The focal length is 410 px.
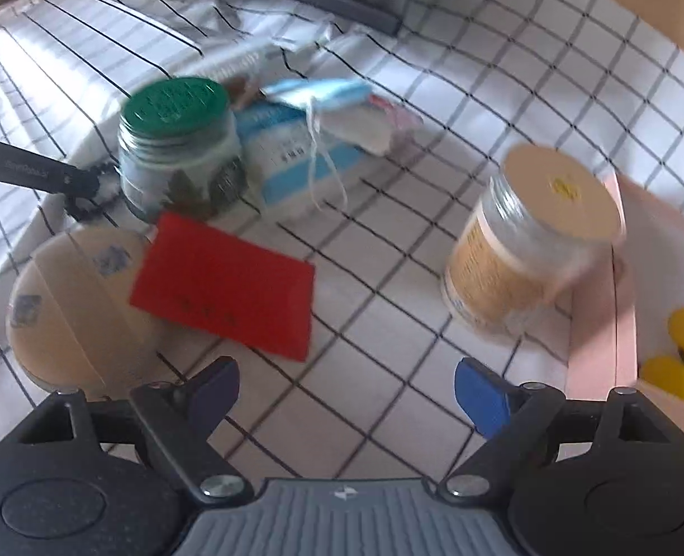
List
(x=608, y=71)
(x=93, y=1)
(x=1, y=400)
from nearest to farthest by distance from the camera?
1. (x=1, y=400)
2. (x=608, y=71)
3. (x=93, y=1)

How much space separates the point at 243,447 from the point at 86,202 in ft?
0.663

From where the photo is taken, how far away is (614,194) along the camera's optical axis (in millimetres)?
259

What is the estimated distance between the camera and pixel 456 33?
338mm

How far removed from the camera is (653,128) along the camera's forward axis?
0.931ft

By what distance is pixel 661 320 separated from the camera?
0.870ft

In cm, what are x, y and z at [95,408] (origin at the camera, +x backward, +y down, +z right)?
(-7.7, 2.9, -5.6)

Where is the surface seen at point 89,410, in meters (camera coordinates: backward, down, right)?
(-0.074, 0.029, -0.055)

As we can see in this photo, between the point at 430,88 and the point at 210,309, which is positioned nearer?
the point at 210,309

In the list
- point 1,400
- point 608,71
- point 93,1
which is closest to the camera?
point 1,400

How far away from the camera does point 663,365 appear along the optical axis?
0.224 metres

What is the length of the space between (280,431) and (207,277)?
0.089 meters

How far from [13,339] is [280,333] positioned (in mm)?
146

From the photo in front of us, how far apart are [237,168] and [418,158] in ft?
0.502

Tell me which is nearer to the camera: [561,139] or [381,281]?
[381,281]

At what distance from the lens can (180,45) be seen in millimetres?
320

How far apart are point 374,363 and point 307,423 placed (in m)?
0.047

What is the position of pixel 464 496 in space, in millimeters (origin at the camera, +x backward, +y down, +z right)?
(-54, 33, 19)

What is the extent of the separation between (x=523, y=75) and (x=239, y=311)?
0.325 m

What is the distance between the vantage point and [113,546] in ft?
0.129

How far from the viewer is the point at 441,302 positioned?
24.2 cm

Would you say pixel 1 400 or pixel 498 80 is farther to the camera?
pixel 498 80

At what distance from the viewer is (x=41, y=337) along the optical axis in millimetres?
164
